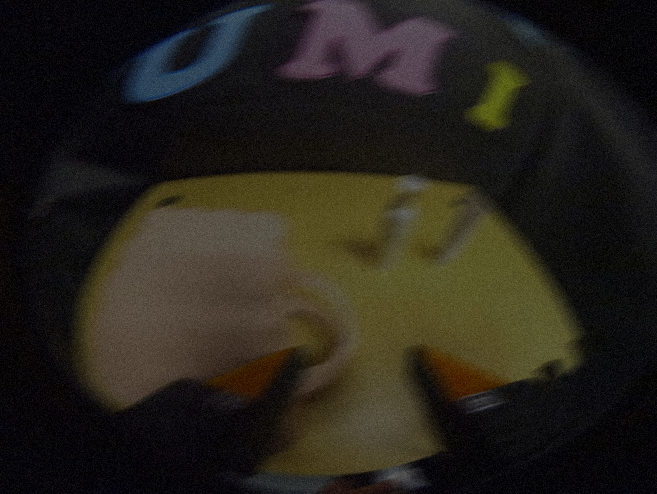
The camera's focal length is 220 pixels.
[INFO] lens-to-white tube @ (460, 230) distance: 0.329 metres
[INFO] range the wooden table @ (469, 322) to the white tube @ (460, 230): 0.188 metres
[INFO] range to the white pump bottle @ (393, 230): 0.309 metres
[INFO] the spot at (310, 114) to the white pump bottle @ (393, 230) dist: 0.376 metres
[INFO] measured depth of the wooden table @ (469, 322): 0.301 metres
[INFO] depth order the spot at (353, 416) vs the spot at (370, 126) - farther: the spot at (370, 126)
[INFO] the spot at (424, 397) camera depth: 0.084 metres
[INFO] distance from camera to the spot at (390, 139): 0.507 metres
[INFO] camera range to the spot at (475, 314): 0.310 metres
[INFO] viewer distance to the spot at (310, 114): 0.428 metres
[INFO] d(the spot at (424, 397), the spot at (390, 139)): 0.610 metres
